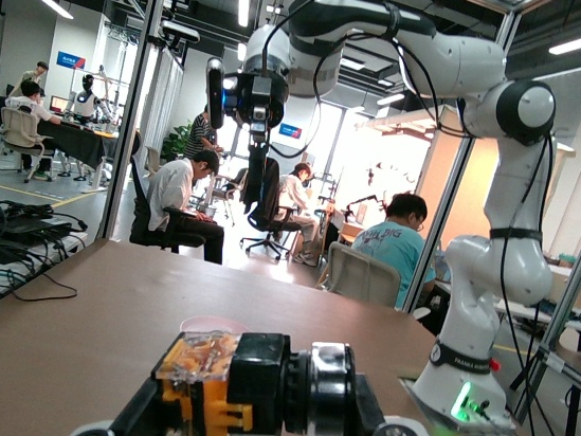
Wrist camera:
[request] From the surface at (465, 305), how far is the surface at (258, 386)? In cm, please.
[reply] approximately 88.9 cm
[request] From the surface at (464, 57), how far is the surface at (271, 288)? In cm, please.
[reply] approximately 95.0 cm
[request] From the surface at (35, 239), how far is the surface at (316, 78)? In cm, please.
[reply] approximately 94.2 cm
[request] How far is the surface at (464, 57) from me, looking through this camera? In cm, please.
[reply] approximately 75.0 cm
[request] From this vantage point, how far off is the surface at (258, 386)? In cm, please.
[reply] approximately 12.7 cm
